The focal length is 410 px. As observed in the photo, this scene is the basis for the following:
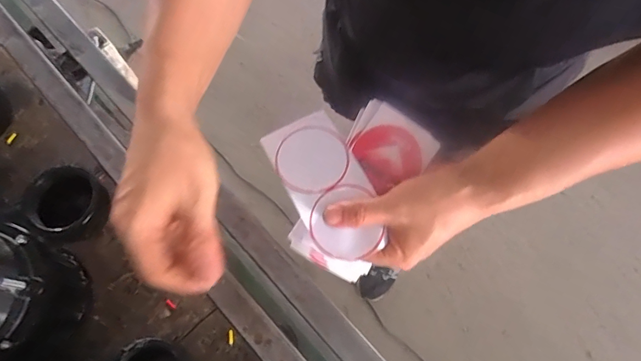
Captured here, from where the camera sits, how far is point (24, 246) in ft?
1.356

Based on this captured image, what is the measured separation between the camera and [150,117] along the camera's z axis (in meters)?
0.320

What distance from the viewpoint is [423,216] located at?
1.114 feet

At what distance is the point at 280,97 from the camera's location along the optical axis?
1.625 meters

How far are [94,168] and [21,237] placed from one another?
0.506 feet

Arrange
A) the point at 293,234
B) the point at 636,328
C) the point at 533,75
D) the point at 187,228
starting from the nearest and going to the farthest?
1. the point at 187,228
2. the point at 293,234
3. the point at 533,75
4. the point at 636,328

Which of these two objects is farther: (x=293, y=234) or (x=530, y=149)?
(x=293, y=234)

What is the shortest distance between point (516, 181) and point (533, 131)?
53 millimetres

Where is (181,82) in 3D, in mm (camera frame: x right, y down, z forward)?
(-109, -78, 328)

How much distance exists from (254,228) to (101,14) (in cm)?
136.9

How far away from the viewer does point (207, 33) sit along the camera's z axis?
357mm

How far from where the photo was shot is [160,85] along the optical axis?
31.7cm

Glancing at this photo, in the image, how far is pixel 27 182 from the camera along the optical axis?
553mm

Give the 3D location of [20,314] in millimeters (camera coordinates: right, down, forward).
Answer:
(-278, 125, 389)

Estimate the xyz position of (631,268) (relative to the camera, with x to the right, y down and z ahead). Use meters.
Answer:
(1.165, 0.329, 1.485)

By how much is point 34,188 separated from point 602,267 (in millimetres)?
1745

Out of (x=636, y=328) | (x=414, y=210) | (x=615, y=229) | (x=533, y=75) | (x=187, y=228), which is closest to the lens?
(x=187, y=228)

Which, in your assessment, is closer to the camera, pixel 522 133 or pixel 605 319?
pixel 522 133

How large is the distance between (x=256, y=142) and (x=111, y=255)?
111.2 cm

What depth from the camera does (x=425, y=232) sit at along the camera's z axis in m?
0.343

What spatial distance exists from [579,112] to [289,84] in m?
1.383

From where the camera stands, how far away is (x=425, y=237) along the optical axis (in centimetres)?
34.5

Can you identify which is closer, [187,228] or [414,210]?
[187,228]
